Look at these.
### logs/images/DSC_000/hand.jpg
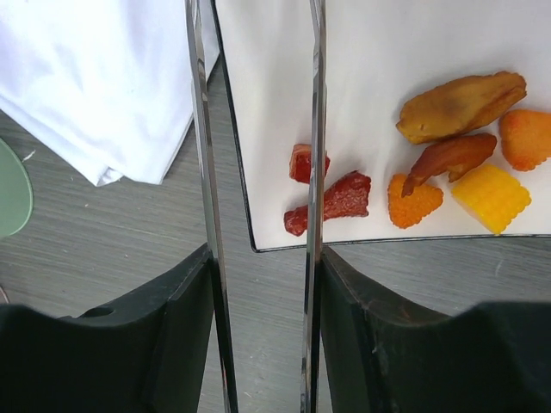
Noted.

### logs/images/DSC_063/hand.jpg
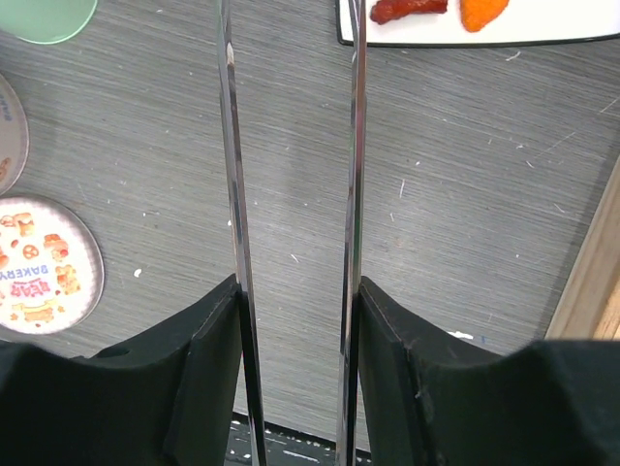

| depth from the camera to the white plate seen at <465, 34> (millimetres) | 290 |
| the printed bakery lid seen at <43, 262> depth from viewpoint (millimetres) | 348 |
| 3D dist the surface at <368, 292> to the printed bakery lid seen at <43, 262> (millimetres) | 348 |
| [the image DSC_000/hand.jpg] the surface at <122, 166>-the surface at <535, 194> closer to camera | surface at <535, 194> |
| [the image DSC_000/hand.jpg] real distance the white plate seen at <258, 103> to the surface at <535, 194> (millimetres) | 179 |
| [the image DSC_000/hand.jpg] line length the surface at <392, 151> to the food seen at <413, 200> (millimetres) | 34 |
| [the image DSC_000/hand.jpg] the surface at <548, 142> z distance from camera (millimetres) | 185 |
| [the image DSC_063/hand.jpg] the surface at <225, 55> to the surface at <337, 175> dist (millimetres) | 136 |
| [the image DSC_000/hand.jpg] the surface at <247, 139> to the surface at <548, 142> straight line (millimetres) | 174 |
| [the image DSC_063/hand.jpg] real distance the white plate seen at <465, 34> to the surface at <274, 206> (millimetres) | 205 |
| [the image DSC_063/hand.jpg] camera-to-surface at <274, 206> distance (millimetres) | 342 |
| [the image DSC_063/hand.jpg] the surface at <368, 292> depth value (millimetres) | 120 |
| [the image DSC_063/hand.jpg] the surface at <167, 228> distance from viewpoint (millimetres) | 351 |
